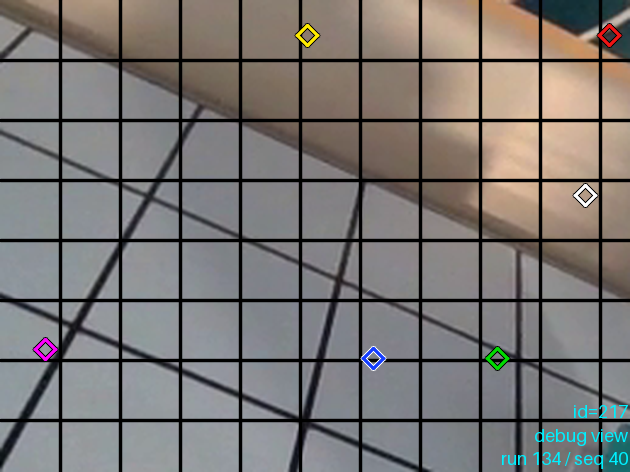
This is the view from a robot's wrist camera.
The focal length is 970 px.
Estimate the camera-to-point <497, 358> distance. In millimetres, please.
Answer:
approx. 475 mm
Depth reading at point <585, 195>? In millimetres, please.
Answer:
approx. 580 mm
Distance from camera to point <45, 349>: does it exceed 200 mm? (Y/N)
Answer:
Y
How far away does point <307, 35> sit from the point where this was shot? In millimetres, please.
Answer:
approx. 557 mm
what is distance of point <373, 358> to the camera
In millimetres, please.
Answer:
approx. 438 mm
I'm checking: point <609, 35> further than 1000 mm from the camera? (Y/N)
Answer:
N
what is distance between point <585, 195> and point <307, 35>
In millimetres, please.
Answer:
approx. 190 mm
